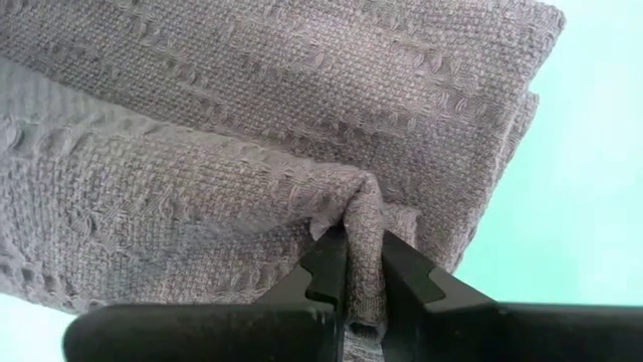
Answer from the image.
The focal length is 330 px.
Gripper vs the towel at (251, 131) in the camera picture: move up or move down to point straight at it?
Up.
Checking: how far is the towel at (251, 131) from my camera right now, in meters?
About 0.119 meters.
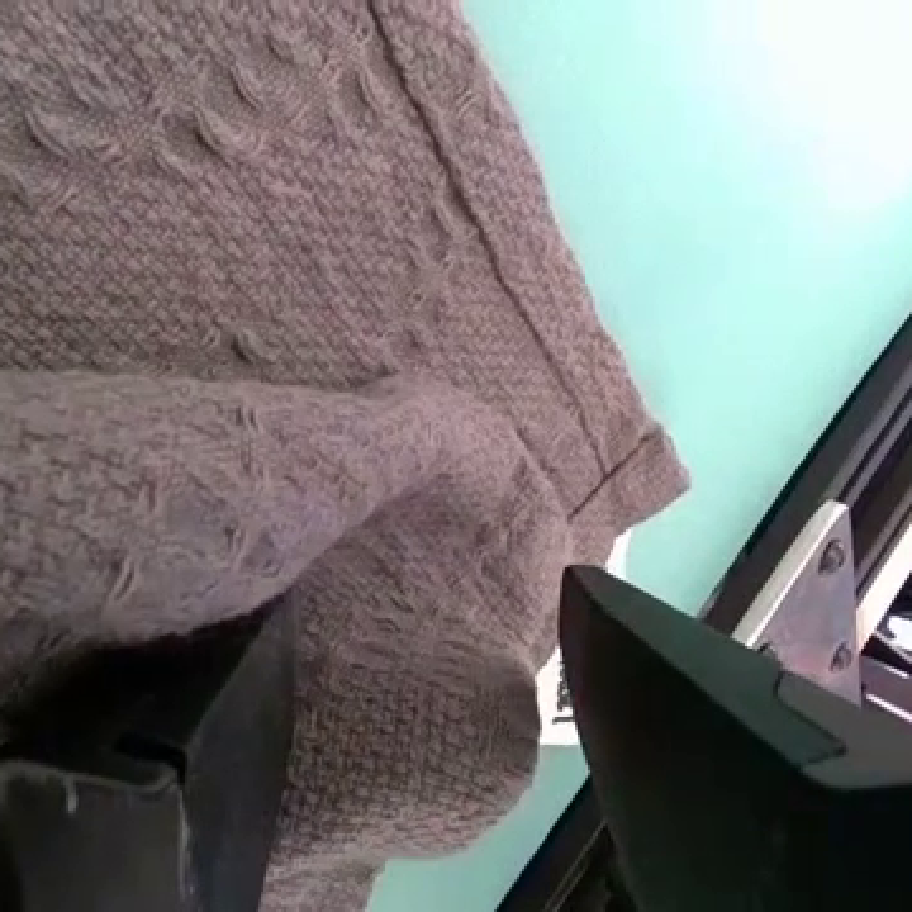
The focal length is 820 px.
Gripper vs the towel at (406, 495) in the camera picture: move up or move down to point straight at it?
Up.
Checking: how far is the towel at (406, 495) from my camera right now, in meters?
About 0.100 meters.
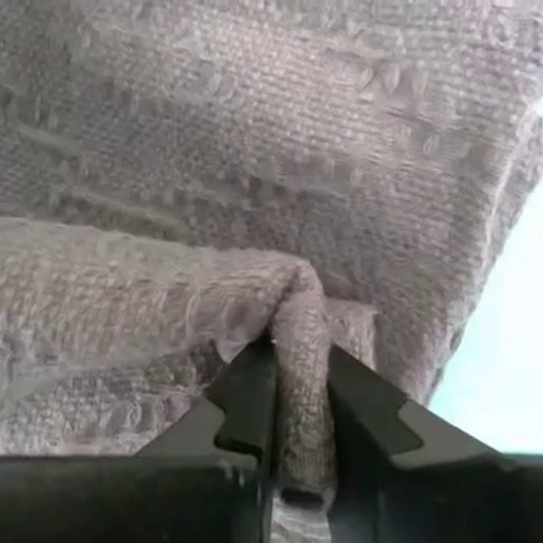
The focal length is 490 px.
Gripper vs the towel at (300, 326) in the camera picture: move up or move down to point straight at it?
Up.
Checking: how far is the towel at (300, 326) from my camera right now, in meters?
About 0.094 meters.
